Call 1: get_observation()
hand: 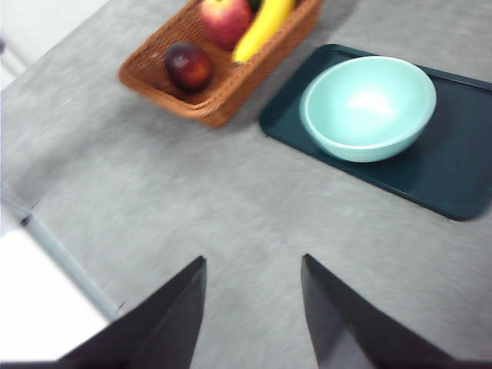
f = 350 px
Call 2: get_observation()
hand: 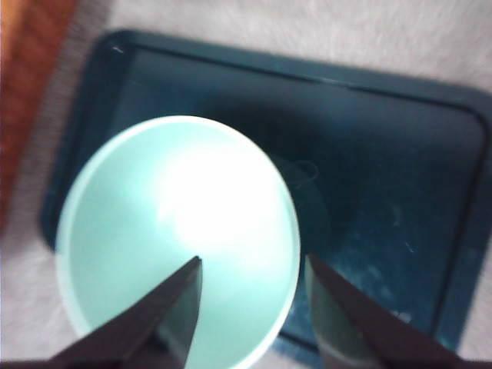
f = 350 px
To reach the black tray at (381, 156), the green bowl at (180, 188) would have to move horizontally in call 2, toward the right.
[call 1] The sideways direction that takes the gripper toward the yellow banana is right.
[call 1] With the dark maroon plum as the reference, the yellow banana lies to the right in the picture.
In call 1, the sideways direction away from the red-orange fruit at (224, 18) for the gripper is right.
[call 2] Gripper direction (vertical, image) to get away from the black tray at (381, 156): down.
